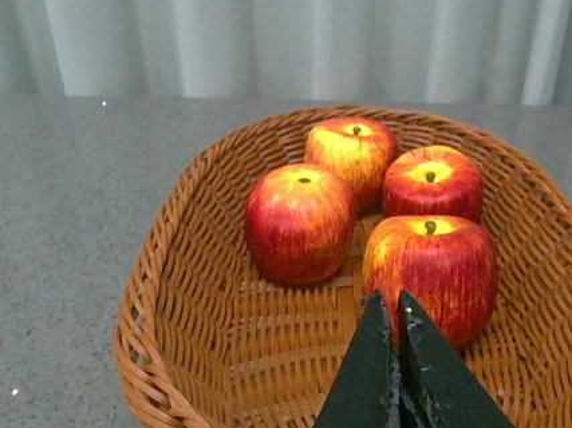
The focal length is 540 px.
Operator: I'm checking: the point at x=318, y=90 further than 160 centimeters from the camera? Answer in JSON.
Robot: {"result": false}
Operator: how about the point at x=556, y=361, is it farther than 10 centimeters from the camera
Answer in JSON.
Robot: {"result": true}
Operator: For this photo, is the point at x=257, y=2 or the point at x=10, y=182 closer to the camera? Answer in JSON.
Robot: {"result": "point at x=10, y=182"}
